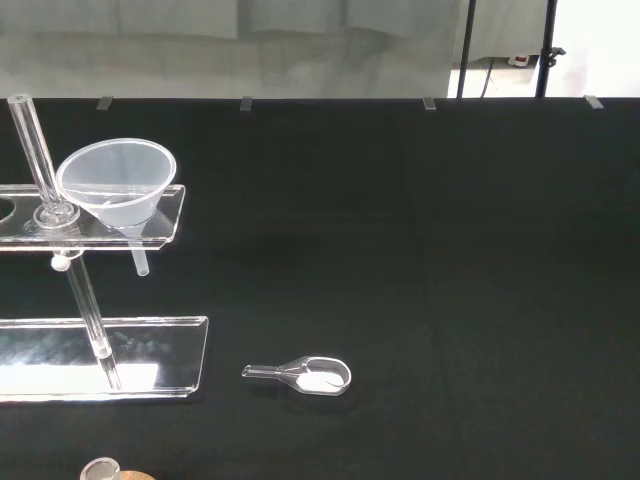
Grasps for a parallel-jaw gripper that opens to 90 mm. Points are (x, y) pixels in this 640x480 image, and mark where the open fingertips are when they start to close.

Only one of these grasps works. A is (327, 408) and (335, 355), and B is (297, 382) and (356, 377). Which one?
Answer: A

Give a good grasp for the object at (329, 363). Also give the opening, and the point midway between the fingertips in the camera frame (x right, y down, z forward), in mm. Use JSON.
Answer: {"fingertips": [[308, 392], [334, 357]], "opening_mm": 50, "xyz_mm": [0, 133, 605]}

